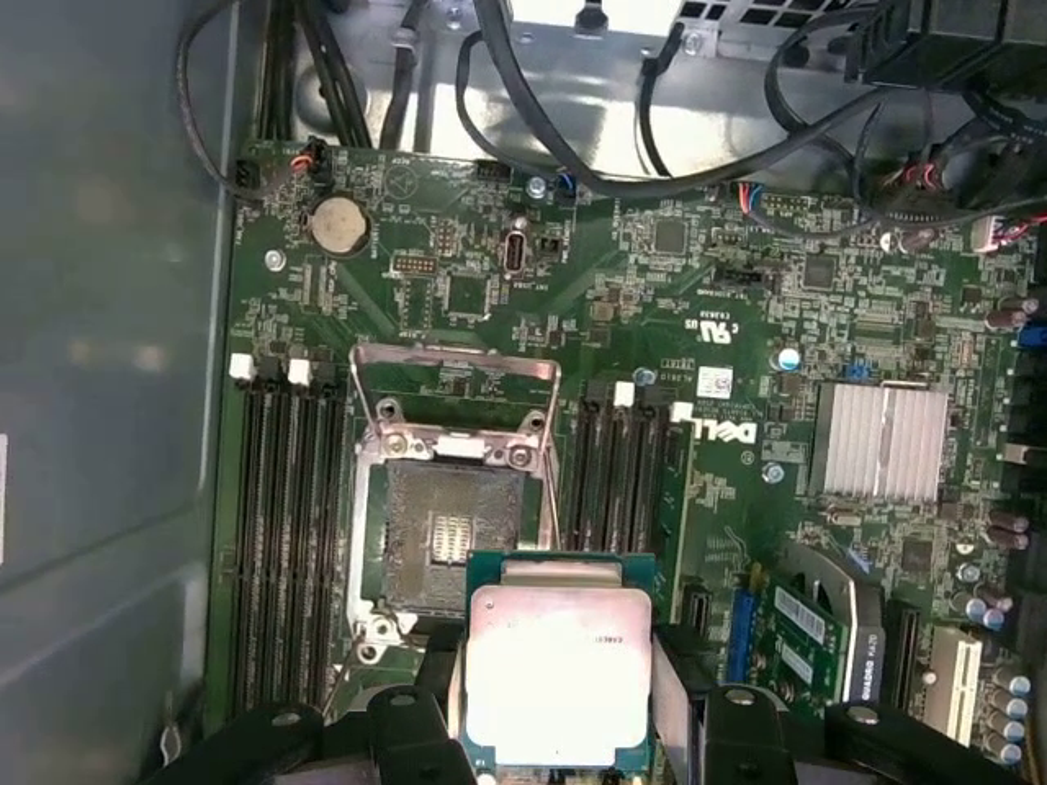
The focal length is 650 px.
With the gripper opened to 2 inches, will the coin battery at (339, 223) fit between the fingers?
Yes
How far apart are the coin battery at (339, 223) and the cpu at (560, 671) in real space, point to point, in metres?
0.17
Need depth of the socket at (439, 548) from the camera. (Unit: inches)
10
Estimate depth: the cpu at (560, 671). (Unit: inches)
6
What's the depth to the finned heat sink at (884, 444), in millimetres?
240
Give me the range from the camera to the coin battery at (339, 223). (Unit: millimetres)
236
